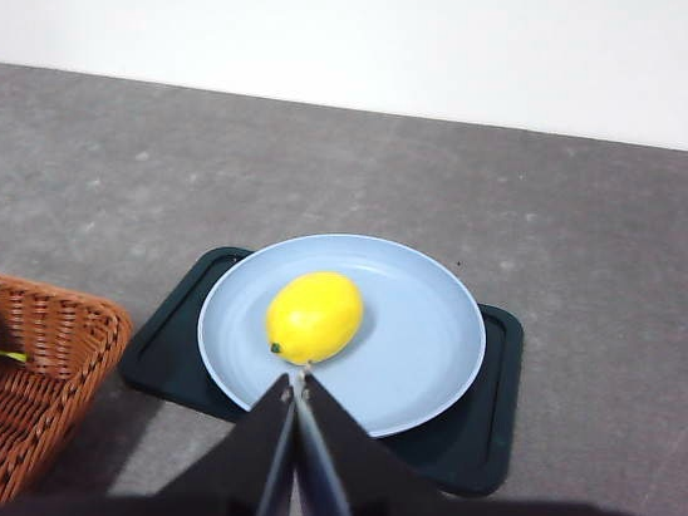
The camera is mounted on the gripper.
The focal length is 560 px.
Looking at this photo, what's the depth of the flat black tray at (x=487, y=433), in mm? 351
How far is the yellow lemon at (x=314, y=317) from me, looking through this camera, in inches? 14.2
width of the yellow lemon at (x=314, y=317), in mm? 65
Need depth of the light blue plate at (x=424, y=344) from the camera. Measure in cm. 40.0
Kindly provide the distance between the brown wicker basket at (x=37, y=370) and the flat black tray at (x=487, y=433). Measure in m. 0.299
